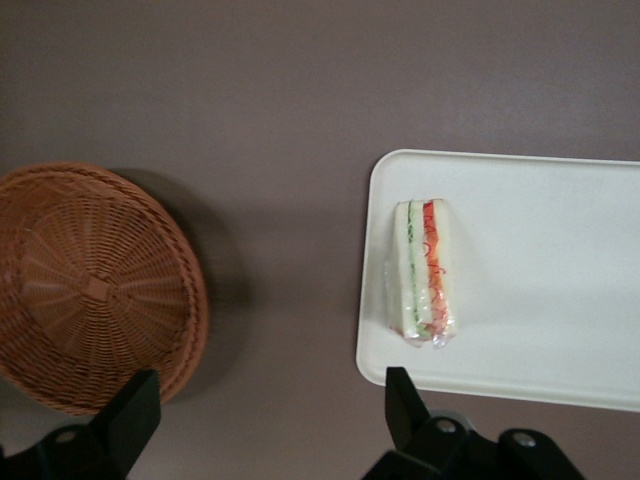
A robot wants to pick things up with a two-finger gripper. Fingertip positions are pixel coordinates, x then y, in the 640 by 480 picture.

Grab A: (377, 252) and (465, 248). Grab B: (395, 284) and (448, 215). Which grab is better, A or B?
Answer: A

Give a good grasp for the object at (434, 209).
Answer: [[385, 271], [459, 268]]

